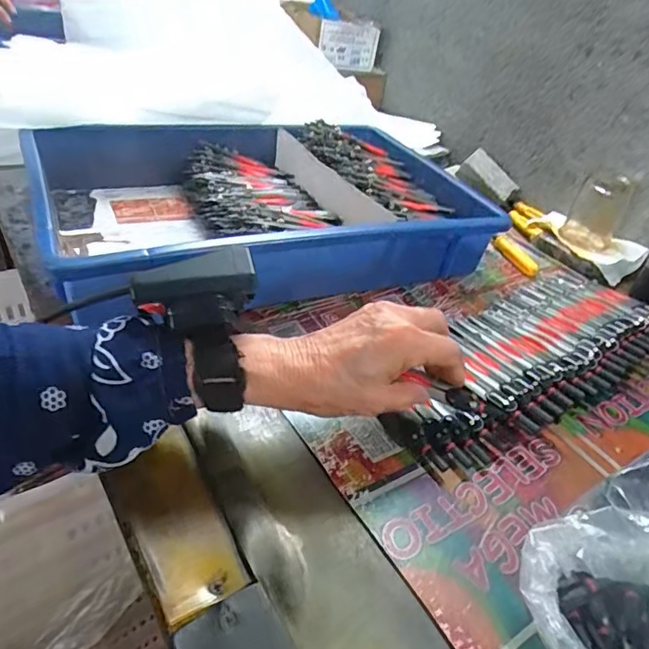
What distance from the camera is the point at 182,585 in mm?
255

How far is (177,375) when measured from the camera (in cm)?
27.2

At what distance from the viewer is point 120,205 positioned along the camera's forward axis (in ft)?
1.789

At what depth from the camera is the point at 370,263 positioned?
0.469 m

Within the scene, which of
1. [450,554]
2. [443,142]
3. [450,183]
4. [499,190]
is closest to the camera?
[450,554]

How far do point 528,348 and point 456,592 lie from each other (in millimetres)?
227

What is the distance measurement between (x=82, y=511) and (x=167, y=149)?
0.393 m

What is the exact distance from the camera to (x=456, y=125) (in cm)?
77.1

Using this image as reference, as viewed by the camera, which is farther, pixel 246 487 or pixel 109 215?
pixel 109 215

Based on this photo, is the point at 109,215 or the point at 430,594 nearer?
the point at 430,594

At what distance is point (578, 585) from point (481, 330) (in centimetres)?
22.6

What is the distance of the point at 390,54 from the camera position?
842mm

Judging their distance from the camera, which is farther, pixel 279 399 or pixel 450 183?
pixel 450 183

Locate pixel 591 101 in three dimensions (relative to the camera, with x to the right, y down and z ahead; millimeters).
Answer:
(327, -273, 615)

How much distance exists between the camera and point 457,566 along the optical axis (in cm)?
28.7

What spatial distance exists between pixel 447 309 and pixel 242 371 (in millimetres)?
277

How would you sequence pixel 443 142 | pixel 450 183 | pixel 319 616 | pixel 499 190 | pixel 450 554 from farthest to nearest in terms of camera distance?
pixel 443 142 > pixel 499 190 > pixel 450 183 > pixel 450 554 > pixel 319 616

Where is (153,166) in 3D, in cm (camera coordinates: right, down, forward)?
(-19.7, -18.2, 57.9)

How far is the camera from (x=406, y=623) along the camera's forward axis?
261mm

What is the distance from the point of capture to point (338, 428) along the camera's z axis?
0.354m

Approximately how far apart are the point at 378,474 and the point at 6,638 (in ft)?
1.445

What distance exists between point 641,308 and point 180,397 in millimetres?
461

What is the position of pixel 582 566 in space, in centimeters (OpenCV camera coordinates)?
(13.3, 12.5, 25.9)
